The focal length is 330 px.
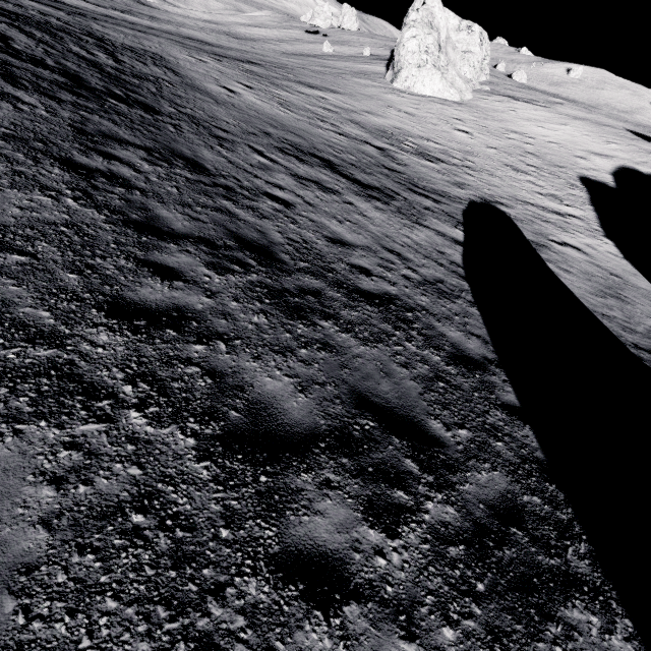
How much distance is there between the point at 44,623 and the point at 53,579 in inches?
8.1

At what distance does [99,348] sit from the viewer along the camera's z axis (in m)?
3.29

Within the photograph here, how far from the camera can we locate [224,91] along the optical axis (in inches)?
632

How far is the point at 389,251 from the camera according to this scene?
8.70 metres

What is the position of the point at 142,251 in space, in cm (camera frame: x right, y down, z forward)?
(-268, -108, 478)

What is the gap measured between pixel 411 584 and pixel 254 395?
2201 millimetres

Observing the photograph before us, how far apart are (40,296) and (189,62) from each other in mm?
22154

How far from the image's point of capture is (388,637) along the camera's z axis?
2.35m

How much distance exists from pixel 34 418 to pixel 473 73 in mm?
48990

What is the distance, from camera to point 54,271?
3848 millimetres

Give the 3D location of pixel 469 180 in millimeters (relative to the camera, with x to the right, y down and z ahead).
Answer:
(8146, -8203, 18422)

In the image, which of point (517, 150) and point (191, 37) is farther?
point (191, 37)

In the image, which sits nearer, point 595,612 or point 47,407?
point 47,407

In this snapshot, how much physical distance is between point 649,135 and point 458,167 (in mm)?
28165

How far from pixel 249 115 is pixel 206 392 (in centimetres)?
1482

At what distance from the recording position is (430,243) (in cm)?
1045

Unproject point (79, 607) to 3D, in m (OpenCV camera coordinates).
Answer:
(-1.45, 1.67, 1.92)

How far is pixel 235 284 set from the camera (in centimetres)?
507

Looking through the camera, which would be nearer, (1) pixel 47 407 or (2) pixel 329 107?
(1) pixel 47 407

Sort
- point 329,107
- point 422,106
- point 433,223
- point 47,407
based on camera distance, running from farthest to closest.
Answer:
point 422,106
point 329,107
point 433,223
point 47,407

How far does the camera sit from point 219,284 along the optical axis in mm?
4902

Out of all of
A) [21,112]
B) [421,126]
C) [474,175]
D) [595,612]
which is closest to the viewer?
[595,612]

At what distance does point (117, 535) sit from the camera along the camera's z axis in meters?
2.24
